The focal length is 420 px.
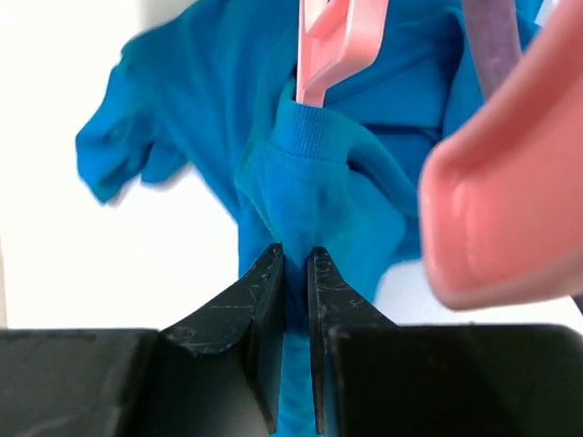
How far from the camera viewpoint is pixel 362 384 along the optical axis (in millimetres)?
31

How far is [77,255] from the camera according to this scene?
446 millimetres

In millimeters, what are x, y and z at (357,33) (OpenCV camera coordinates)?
(14, -39, 89)

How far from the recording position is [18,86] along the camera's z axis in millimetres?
466

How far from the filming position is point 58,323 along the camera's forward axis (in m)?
0.463

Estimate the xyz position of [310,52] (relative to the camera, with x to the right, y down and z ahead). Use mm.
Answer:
(5, -48, 119)

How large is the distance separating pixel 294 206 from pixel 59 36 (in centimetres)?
42.8

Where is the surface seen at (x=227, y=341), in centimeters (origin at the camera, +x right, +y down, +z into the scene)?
(-1.0, 2.0, 7.0)

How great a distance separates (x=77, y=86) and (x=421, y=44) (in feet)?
1.162

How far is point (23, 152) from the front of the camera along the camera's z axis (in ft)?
1.541

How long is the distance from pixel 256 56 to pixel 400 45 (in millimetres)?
118

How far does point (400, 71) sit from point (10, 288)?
0.486m

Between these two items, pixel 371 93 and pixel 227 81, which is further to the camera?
pixel 227 81

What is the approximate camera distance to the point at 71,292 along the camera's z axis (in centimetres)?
45.2

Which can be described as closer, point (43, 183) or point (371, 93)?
point (371, 93)

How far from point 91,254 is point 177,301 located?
0.113m

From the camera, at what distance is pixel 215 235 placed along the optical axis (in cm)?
37.5

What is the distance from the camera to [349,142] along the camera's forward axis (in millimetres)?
139

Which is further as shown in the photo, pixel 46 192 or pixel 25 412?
pixel 46 192

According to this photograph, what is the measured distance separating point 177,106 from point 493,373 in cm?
34.2

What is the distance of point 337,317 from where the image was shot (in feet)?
0.272

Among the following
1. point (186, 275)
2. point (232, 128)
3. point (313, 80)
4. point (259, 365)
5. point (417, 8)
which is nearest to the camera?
point (259, 365)

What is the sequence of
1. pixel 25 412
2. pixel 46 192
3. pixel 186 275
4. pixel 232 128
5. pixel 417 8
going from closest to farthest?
pixel 25 412, pixel 417 8, pixel 232 128, pixel 186 275, pixel 46 192
